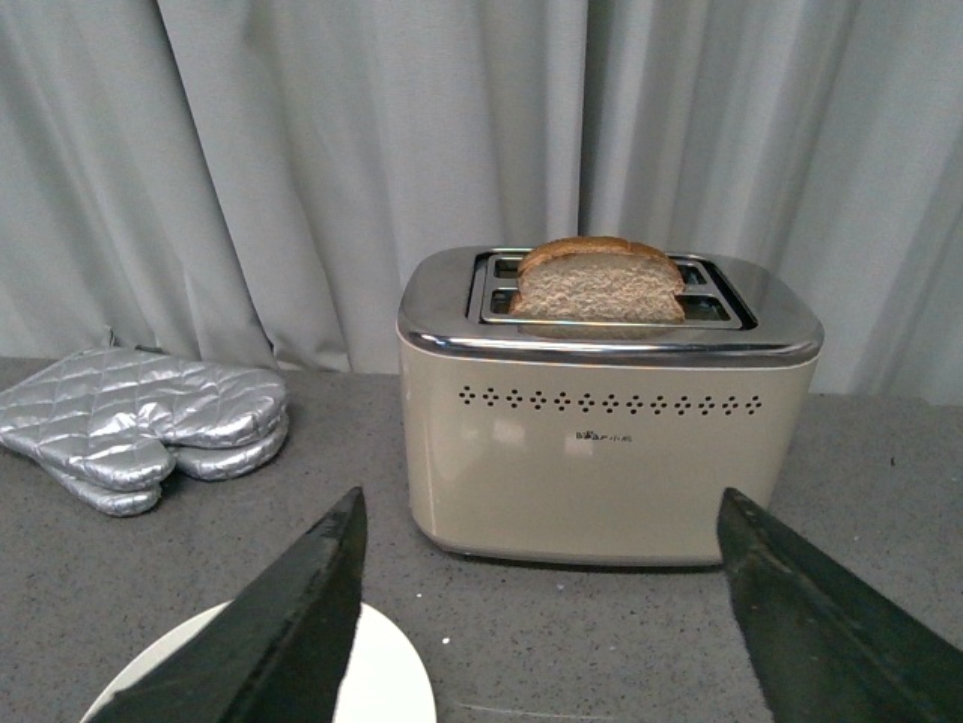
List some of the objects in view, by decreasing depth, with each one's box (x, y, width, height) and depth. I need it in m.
gray curtain: [0, 0, 963, 404]; 0.516 m
silver oven mitt: [0, 348, 287, 167]; 0.493 m
cream toaster: [397, 247, 426, 319]; 0.353 m
bread slice: [510, 236, 175, 88]; 0.349 m
white plate: [81, 602, 355, 121]; 0.335 m

